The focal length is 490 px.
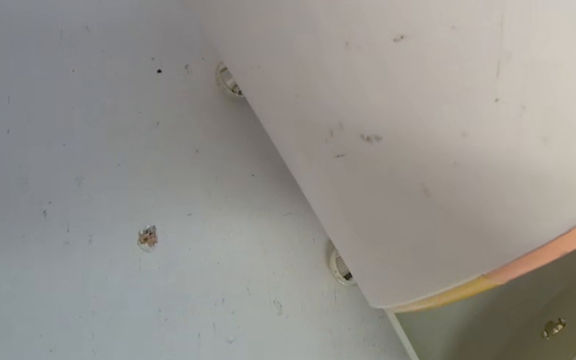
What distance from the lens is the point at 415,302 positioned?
0.550 ft

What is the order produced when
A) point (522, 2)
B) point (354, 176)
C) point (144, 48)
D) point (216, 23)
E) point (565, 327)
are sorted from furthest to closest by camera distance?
1. point (144, 48)
2. point (565, 327)
3. point (216, 23)
4. point (354, 176)
5. point (522, 2)

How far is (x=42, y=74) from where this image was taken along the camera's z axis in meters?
0.303

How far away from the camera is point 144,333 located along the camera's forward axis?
0.283 m

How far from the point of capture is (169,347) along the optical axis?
0.284 m

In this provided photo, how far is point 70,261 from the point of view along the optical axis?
0.284 m

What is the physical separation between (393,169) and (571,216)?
2.03 inches

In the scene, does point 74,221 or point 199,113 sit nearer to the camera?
point 74,221

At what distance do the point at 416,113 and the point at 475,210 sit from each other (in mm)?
30

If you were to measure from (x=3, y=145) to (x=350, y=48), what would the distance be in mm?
212

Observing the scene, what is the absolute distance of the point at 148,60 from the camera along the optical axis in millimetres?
320

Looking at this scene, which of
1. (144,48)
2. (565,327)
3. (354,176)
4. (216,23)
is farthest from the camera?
(144,48)

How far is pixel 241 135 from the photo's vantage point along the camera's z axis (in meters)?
0.323

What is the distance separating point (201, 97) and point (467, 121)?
0.222m

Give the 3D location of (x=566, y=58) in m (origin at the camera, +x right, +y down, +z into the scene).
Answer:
(0.069, -0.028, 0.108)

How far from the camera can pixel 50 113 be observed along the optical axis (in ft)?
0.981

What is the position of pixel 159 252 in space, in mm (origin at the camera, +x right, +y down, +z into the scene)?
(-62, 36, 294)

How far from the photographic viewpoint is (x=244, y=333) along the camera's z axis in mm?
295

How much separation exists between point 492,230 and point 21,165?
243 mm

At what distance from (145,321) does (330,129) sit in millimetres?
171

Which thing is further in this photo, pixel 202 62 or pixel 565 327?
pixel 202 62

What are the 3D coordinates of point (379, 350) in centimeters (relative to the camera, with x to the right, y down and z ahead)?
(6.0, 10.0, 31.2)

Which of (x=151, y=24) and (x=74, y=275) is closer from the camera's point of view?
(x=74, y=275)
